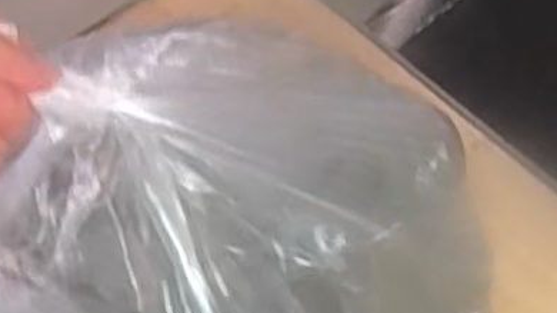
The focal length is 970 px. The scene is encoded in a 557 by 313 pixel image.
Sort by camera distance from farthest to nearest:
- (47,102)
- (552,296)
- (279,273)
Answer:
(552,296) > (279,273) > (47,102)

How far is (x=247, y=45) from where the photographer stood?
0.487 metres

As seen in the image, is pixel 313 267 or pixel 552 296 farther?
pixel 552 296

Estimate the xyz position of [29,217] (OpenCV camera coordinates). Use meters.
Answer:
(-0.124, 0.031, 0.499)

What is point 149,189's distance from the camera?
452 mm

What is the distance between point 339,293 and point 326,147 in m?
0.072

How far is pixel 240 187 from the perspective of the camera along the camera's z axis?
452mm

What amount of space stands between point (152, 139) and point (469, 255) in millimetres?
191

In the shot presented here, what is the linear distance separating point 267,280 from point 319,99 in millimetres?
96

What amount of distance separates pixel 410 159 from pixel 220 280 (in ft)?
0.367

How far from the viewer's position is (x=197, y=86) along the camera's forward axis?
0.467 m

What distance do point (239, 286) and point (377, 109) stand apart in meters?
0.115

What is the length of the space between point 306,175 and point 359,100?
54 mm

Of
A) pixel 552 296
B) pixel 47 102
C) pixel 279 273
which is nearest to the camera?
pixel 47 102

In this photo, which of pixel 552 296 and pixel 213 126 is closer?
pixel 213 126

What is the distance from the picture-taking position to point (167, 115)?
1.490ft

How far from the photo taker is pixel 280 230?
455mm

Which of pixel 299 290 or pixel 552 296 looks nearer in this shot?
pixel 299 290

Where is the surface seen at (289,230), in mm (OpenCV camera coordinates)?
(5, 35, 456)

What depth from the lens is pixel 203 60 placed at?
1.545 feet

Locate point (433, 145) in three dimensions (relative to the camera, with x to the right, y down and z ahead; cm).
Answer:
(8.0, -0.6, 49.4)

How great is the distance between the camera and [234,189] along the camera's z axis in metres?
0.451

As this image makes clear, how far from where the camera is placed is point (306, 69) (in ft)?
1.631
